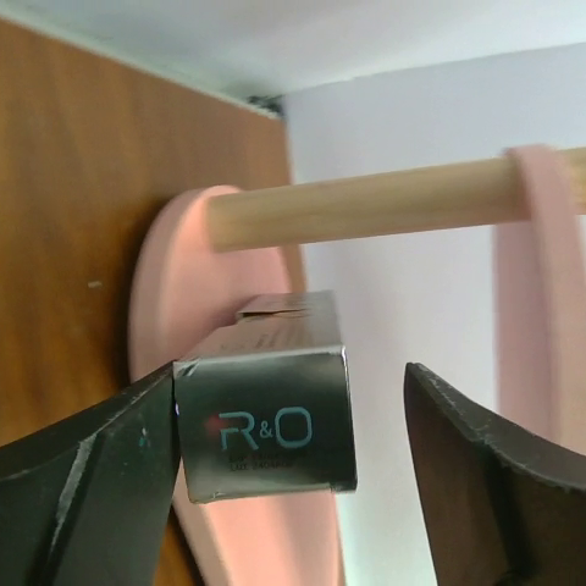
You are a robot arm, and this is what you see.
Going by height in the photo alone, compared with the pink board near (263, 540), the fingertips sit higher.
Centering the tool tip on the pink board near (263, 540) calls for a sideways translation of 0.028 m to the left.
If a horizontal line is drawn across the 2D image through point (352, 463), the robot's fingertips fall above it.
